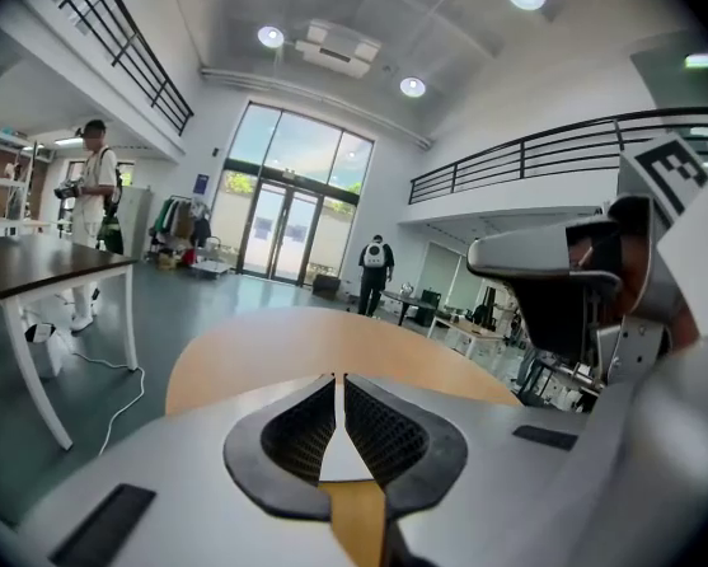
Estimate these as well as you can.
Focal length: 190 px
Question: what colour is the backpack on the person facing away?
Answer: White

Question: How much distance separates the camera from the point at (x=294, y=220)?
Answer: The depth is 3.93 meters.

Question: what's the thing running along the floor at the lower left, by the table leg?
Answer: A white cable

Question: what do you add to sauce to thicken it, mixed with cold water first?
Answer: Cornstarch

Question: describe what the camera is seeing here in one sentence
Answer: A black two-fingered gripper points toward a round wooden table in a bright, high-ceilinged room with tall glass doors, a balcony railing and two people in the background.

